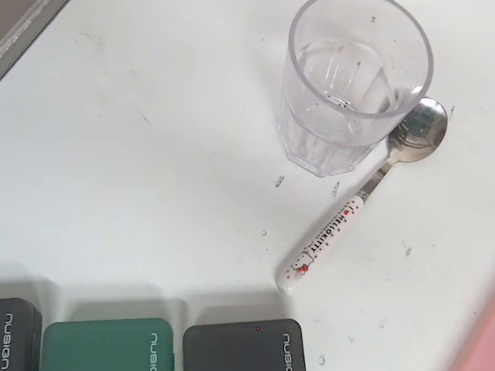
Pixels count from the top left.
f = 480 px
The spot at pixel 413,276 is 0 cm above the table.
